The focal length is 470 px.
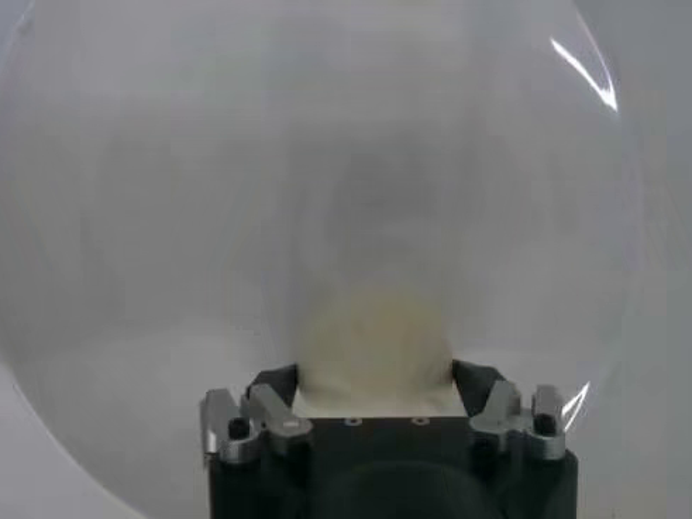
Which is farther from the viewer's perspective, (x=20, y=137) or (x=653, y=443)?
(x=653, y=443)

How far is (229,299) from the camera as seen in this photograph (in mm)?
218

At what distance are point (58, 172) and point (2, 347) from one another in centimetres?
7.9

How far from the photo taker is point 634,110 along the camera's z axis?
0.27 m

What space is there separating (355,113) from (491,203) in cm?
8.5

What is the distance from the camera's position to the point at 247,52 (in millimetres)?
213

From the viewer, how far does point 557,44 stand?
0.24 metres

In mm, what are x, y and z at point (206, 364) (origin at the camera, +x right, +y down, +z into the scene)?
(-65, 49, 217)

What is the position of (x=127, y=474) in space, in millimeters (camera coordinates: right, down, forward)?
(-101, 99, 212)

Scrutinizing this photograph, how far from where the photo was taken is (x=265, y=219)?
0.22 m

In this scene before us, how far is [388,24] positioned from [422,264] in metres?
0.12

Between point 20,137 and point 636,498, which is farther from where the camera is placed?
point 636,498

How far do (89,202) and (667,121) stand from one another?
31.6cm

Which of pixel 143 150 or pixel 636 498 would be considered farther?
pixel 636 498

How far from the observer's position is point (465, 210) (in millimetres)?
242

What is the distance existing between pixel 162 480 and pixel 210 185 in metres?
0.14

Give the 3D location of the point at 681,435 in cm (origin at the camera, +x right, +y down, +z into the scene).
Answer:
(21.5, 11.2, 28.8)

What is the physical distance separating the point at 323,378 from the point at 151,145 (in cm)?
13.4

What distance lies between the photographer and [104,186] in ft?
0.67

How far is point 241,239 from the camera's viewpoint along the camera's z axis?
21.8 cm

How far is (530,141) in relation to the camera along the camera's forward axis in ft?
0.81
